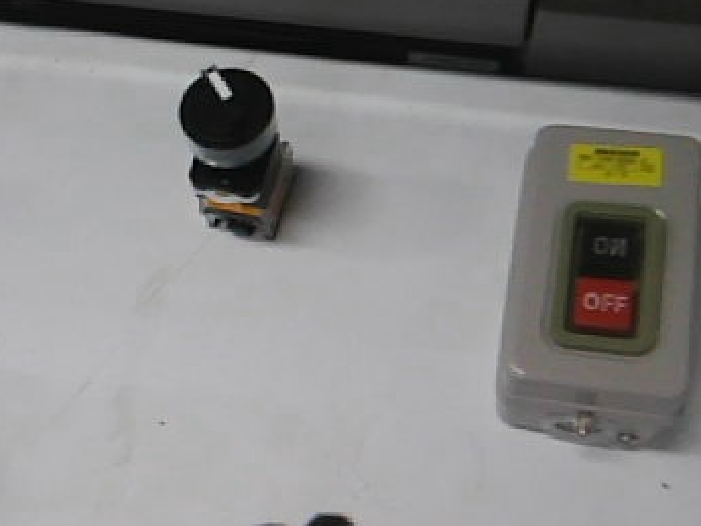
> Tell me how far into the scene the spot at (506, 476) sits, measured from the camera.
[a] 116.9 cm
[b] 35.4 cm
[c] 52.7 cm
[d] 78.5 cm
[b]
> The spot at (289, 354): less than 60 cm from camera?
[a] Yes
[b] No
[a]
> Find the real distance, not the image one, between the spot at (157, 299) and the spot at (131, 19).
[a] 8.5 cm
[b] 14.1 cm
[b]
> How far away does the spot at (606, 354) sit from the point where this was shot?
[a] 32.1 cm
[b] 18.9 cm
[a]
